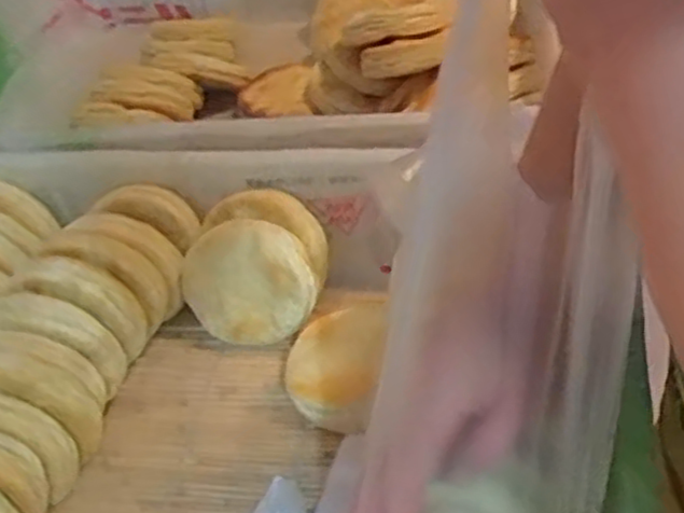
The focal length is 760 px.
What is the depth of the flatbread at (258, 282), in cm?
54.3
